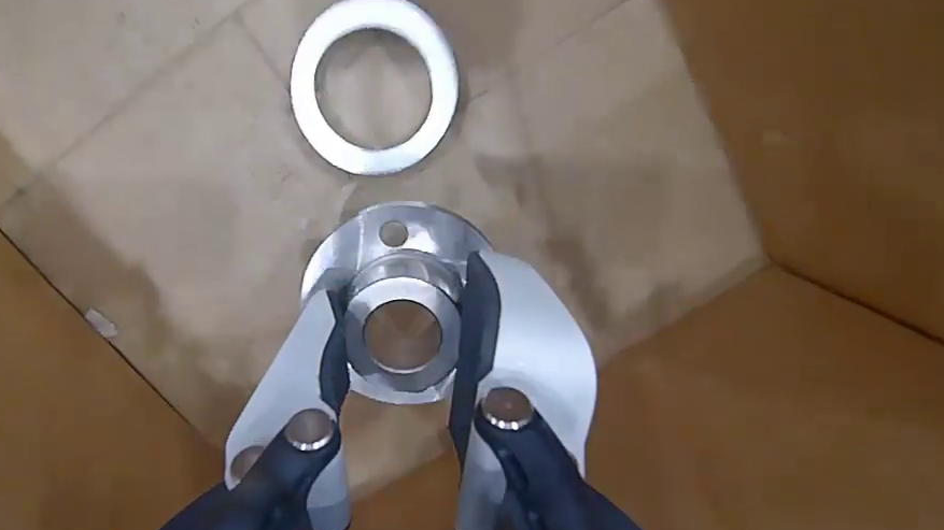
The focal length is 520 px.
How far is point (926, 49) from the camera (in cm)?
8.8
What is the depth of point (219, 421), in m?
0.21
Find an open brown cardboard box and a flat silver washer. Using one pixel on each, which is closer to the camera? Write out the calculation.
Open brown cardboard box: at (932, 80), depth ≈ 9.0 cm
Flat silver washer: at (374, 85), depth ≈ 17.0 cm
Comparison: 9.0 < 17.0
Closer: open brown cardboard box
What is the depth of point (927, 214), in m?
0.11
